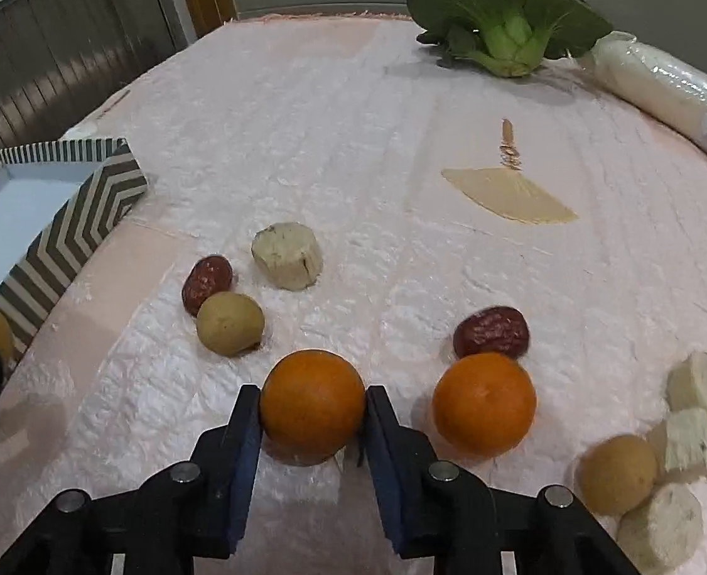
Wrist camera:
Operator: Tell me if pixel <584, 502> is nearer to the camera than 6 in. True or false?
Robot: true
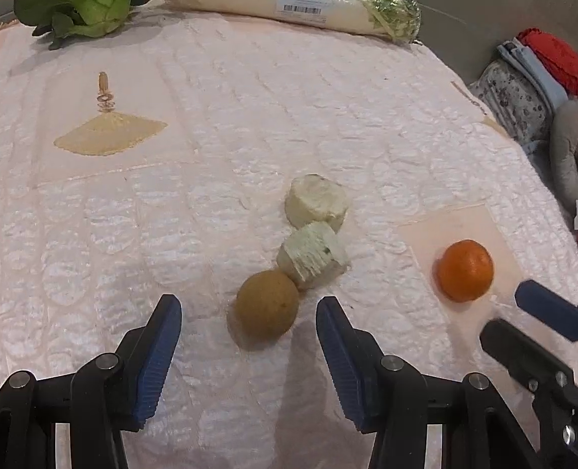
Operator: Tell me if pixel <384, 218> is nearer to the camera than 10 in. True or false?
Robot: true
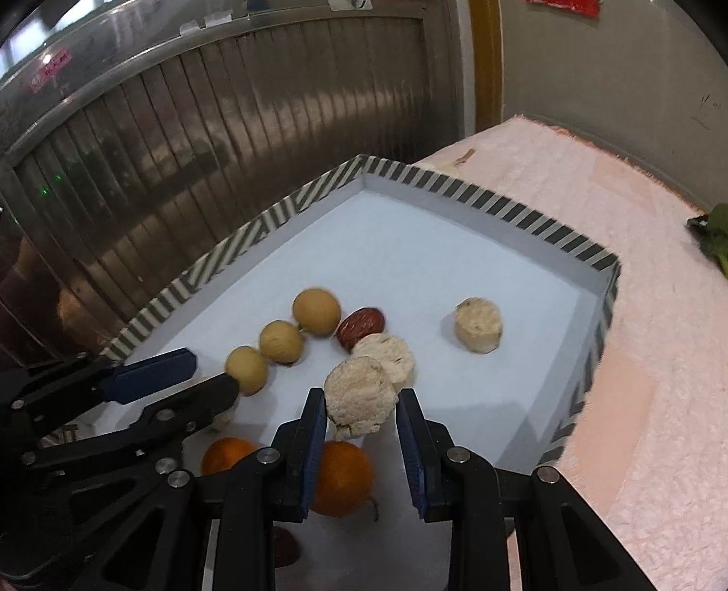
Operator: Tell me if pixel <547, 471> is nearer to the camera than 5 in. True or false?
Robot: true
